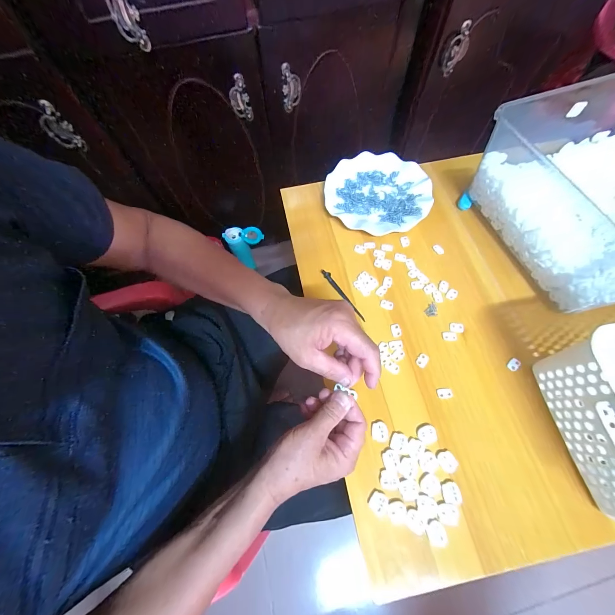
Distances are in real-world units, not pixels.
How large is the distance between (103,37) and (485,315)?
735mm

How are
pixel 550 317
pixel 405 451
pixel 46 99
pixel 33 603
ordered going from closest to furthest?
pixel 33 603
pixel 405 451
pixel 550 317
pixel 46 99

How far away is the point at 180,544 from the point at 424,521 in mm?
258

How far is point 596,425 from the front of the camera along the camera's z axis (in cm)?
27.4

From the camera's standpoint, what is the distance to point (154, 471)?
278mm

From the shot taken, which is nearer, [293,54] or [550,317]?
[550,317]

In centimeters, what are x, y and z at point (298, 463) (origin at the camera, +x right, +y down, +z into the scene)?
(-0.8, 15.0, 25.6)

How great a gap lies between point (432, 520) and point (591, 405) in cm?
20.8

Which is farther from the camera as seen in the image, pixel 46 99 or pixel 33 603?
pixel 46 99

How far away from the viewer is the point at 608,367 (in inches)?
10.24

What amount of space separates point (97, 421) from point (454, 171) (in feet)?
2.121

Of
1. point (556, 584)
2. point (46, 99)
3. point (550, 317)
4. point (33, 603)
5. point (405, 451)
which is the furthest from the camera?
point (556, 584)

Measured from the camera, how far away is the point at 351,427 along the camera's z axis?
288 millimetres

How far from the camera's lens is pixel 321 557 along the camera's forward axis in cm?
80.6

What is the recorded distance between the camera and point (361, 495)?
1.038ft

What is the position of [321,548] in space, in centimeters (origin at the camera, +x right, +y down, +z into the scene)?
(4.3, 74.4, 82.2)

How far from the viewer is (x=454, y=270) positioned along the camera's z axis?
42.6cm

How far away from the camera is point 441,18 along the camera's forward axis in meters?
0.525

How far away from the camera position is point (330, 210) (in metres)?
0.462

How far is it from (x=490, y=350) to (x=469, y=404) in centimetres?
8.5

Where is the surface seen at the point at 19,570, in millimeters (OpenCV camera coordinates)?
(-168, 153, 155)

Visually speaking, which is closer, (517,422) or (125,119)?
(517,422)

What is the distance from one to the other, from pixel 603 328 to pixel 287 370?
416mm
